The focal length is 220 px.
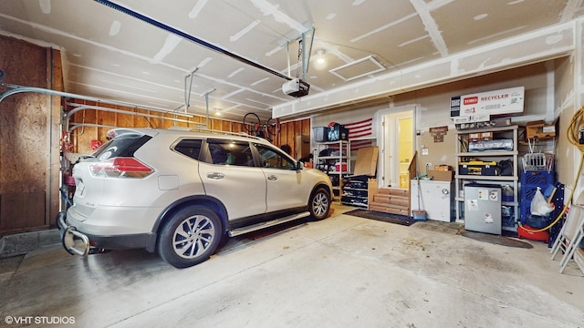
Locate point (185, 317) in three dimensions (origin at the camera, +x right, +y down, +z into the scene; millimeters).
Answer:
(-772, 1117, 1595)

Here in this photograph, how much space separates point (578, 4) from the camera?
2342 millimetres

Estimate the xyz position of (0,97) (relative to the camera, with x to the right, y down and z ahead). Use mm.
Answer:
(-2921, -663, 2199)

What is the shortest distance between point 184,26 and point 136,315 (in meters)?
3.03

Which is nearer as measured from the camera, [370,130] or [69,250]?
[69,250]

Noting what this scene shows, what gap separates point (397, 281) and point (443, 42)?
3.21m

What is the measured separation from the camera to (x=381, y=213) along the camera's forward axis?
4.90 metres

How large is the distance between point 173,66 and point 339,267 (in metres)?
4.10

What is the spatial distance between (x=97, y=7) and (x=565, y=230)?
5802mm

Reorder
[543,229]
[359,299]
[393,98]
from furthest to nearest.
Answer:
[393,98], [543,229], [359,299]

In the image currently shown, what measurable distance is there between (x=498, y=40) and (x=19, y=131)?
6612 mm

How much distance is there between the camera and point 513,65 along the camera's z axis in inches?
121

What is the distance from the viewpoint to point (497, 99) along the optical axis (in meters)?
3.54

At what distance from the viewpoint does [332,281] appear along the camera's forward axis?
6.72 ft

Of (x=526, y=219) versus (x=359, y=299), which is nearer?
(x=359, y=299)

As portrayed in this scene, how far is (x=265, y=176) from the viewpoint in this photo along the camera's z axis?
3.10 m

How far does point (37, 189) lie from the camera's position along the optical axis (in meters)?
3.03

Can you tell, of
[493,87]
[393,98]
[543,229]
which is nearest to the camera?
[543,229]

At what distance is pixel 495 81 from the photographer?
4012mm

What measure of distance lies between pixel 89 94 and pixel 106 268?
5.10 metres

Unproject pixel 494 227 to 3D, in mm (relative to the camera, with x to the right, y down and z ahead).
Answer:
(3185, 999, 3459)

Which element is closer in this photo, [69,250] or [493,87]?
[69,250]

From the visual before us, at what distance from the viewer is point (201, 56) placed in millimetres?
3453
